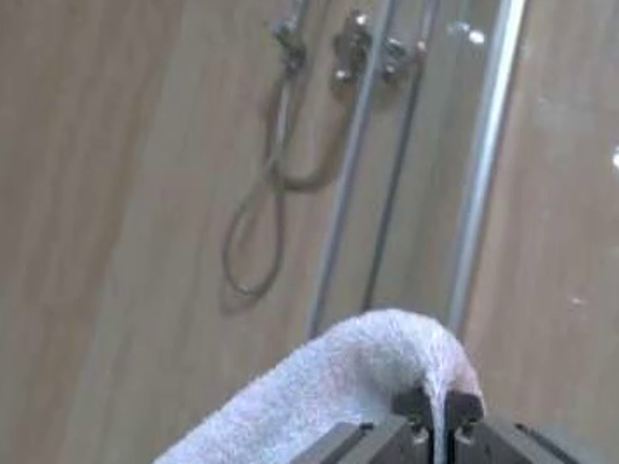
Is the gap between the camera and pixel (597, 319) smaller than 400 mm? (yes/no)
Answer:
no
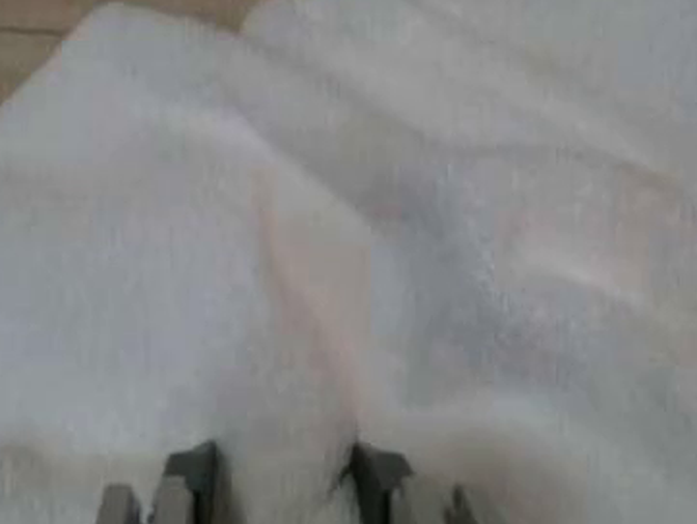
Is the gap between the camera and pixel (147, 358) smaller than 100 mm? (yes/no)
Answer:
no
